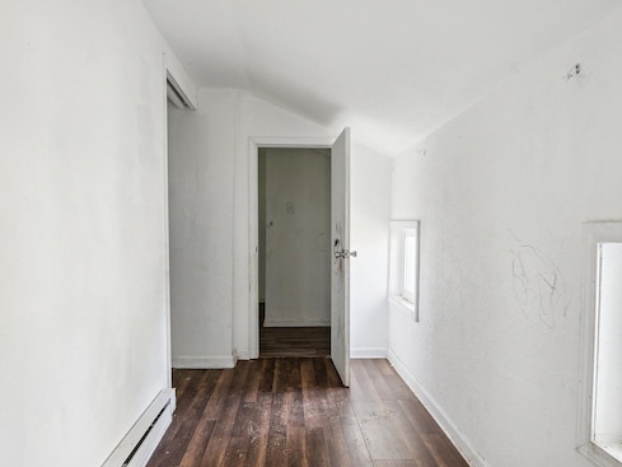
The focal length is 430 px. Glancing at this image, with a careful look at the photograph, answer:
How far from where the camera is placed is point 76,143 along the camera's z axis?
1412 mm

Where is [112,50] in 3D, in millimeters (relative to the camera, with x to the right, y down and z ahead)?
(-826, -761, 1728)

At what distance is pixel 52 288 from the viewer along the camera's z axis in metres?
1.25

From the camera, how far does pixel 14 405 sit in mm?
1064

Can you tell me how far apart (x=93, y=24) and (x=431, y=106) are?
5.45 feet

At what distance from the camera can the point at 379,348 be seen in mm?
3776

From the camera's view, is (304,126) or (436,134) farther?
(304,126)

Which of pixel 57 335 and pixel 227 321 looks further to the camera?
pixel 227 321

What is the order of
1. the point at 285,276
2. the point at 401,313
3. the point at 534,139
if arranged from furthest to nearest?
1. the point at 285,276
2. the point at 401,313
3. the point at 534,139

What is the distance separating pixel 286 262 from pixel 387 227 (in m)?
1.62

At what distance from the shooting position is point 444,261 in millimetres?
2497

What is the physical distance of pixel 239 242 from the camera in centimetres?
356

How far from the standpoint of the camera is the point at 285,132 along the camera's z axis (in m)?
3.62

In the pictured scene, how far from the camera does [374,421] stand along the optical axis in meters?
2.55

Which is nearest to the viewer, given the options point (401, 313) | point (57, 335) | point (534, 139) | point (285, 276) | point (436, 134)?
point (57, 335)

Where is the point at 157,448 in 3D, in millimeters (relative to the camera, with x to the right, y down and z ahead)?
(-803, 1119, 2173)

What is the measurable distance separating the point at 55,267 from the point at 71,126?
1.56ft

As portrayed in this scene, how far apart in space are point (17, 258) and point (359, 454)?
1824mm

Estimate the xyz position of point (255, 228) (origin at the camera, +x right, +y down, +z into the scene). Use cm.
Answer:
(-48, -4, 362)

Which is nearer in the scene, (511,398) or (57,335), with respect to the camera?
(57,335)

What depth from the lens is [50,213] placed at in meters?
1.24

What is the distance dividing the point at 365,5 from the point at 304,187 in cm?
333

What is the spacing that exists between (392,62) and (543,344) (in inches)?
54.4
